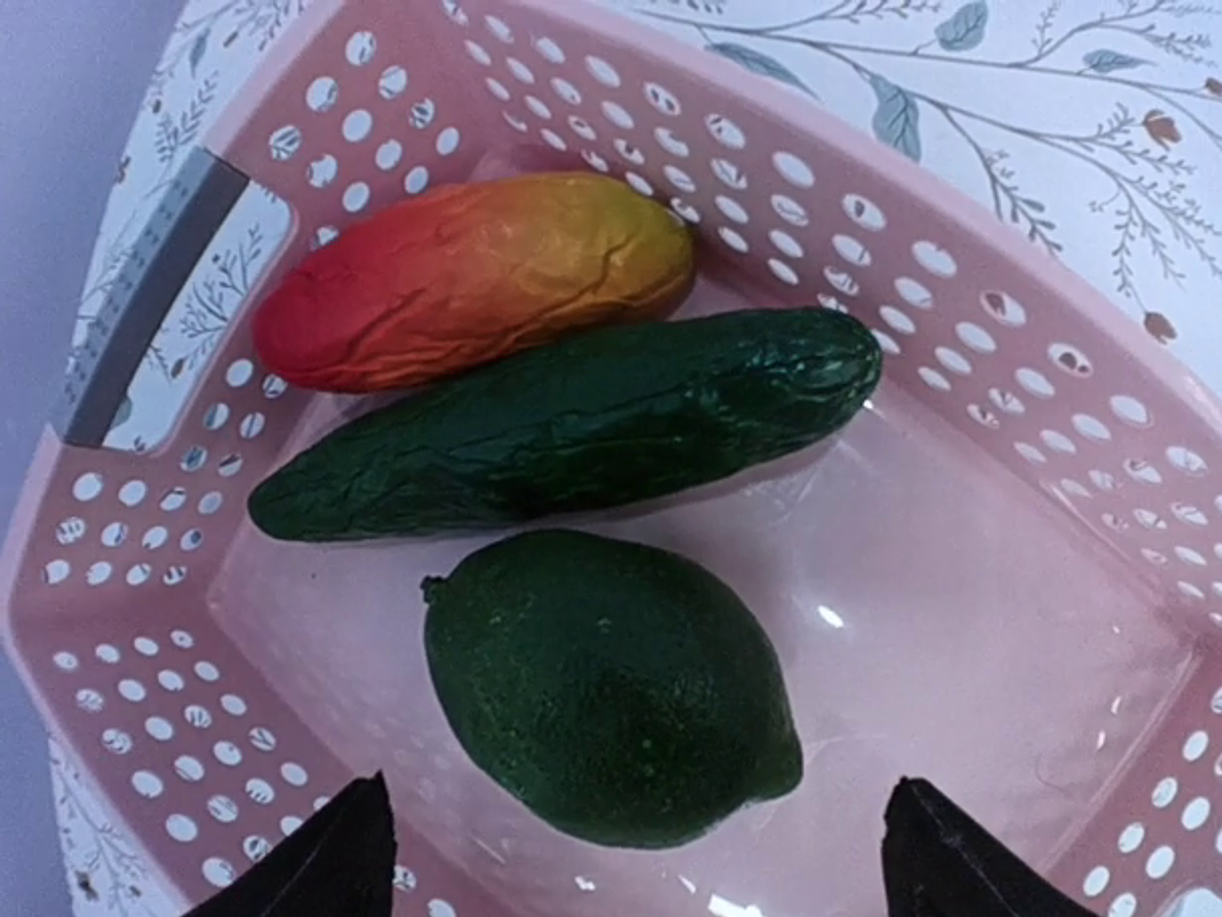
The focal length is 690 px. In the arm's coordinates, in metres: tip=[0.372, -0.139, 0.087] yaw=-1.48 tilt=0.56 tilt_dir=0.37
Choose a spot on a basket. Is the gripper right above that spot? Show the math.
Basket: pixel (1015, 594)
Where the gripper would land: (663, 768)
Offset right in the image ≈ 0.086 m
Offset up in the image ≈ 0.025 m
Image right, in the arm's axes = (cos(yaw), sin(yaw)) = (cos(-1.48), sin(-1.48)) = (0.091, -0.996)
Image up, in the arm's axes = (-sin(yaw), cos(yaw)) = (0.996, 0.091)
Move = offset right × image right + offset up × image up = 0.086 × (0.091, -0.996) + 0.025 × (0.996, 0.091) = (0.033, -0.083) m
New position = tip + move = (0.372, -0.139) + (0.033, -0.083) = (0.405, -0.222) m
Length of the move = √(0.033² + (-0.083)²) = 0.089 m
Lined up (within 0.02 m)? 0.089 ≥ 0.02, so no
